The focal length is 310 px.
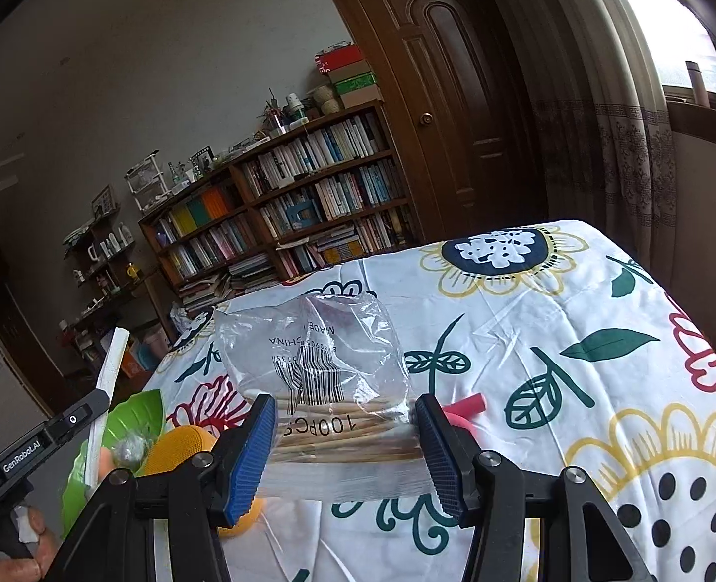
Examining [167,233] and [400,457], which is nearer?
[400,457]

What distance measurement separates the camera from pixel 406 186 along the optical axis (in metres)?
1.40

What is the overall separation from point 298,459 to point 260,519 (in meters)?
0.14

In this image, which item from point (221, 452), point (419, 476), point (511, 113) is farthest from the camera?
point (511, 113)

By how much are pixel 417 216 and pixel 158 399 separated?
4.537ft

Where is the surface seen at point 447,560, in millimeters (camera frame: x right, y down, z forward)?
(56, 158, 123)

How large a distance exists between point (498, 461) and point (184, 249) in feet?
6.74

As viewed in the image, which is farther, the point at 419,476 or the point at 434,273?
the point at 434,273

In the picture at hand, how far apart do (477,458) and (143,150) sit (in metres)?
2.31

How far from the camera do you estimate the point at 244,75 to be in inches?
52.14

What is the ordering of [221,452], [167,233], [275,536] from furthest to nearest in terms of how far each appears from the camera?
[167,233], [275,536], [221,452]

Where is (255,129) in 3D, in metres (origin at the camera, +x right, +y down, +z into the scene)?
(-0.557, -0.913, 1.465)

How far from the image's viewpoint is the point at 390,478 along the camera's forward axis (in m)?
0.10

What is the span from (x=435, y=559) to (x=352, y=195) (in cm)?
153.0

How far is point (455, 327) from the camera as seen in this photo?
299 millimetres

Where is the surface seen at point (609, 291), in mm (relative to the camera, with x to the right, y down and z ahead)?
(278, -8, 254)

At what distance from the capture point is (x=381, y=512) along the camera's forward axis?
16.7cm

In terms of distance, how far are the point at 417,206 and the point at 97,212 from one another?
2.34m

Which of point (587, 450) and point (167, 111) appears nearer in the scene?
point (587, 450)

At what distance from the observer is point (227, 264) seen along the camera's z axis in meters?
1.74

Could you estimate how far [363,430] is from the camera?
105 millimetres

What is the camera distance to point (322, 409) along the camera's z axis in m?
0.11

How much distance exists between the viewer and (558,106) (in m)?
0.98
